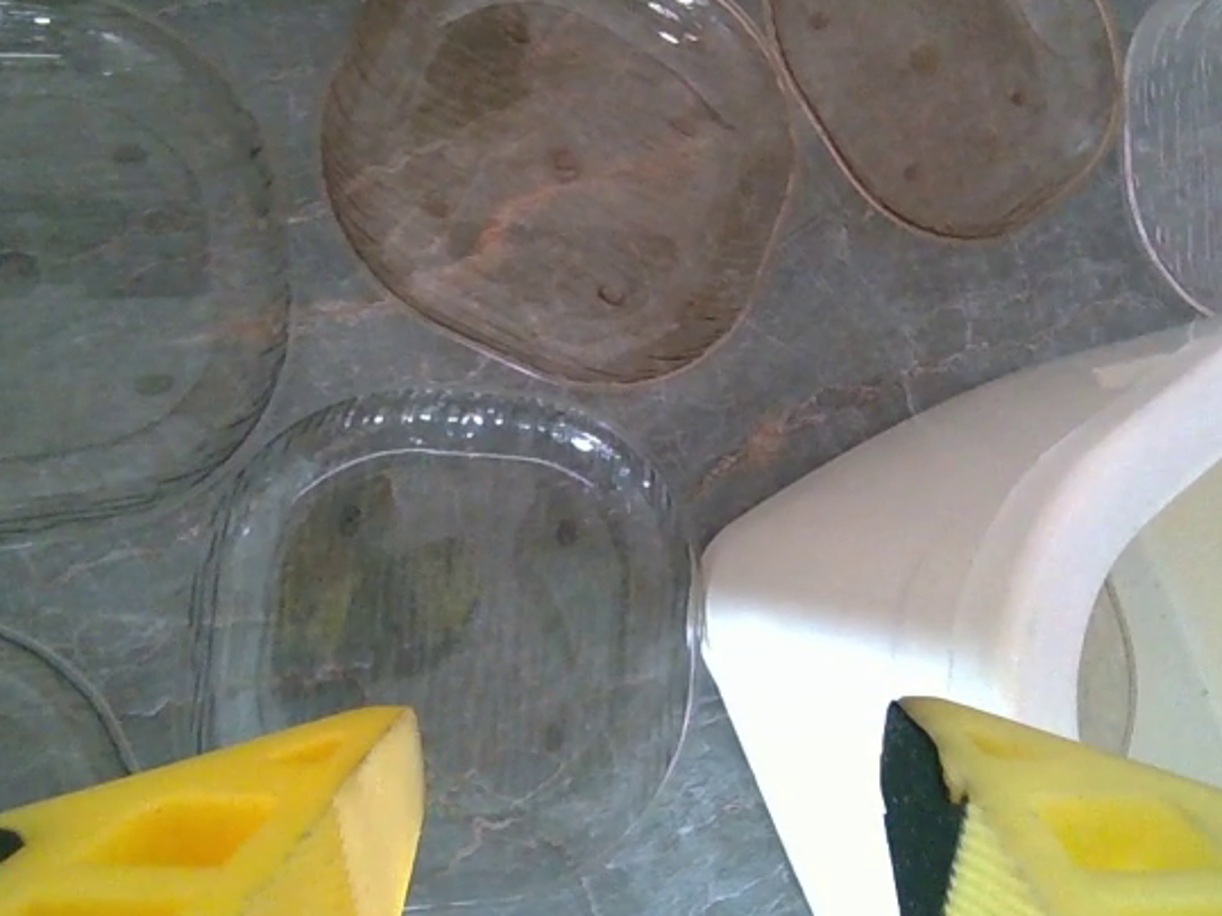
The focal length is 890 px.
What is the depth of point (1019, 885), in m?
0.06
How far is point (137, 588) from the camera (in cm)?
24.2
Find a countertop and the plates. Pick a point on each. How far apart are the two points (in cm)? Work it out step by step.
Countertop: pixel (830, 357), depth ≈ 31.7 cm
Plates: pixel (561, 130), depth ≈ 29.2 cm
Gap in the image plane ≈ 11.9 cm
Depth gap = 31.7 - 29.2 = 2.5 cm
Total distance = √(gap in the image plane² + depth gap²) = √(11.9² + 2.5²) = 12.2 cm
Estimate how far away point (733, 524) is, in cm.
29.1
